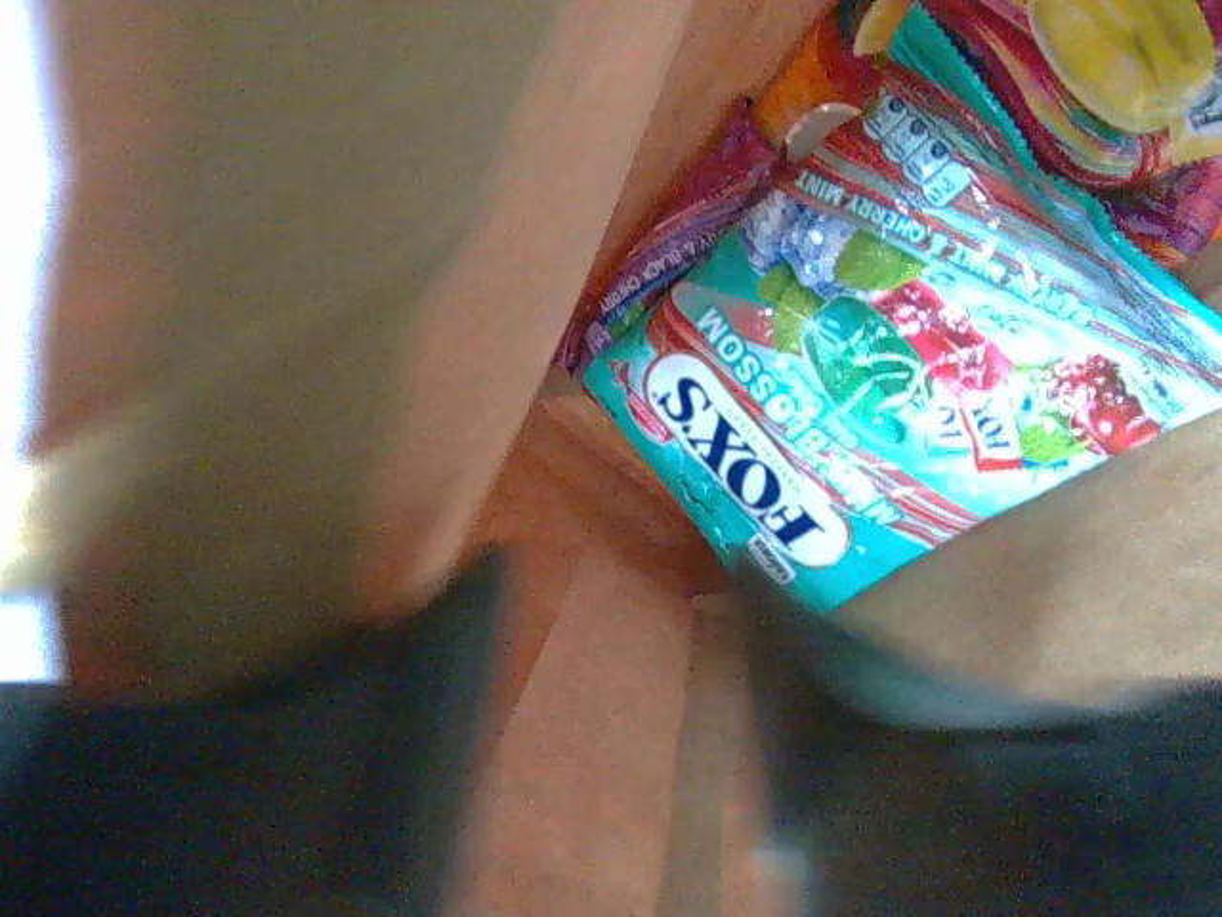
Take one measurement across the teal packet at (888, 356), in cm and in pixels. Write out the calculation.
True span: about 12.4 cm
Edge pixels: (747, 216), (1030, 497)
Span in pixels = sqrt((1030 - 747)^2 + (497 - 216)^2) = 399 px
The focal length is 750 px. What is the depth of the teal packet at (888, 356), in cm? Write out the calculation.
Distance from the camera = focal length * true span / span in pixels = 750 * 12.4 / 399 = 23.3 cm
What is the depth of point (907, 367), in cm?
22.7
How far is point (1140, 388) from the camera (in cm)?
20.4
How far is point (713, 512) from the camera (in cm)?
28.4
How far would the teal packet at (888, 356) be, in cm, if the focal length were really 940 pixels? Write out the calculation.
Distance from the camera = focal length * true span / span in pixels = 940 * 12.4 / 399 = 29.2 cm
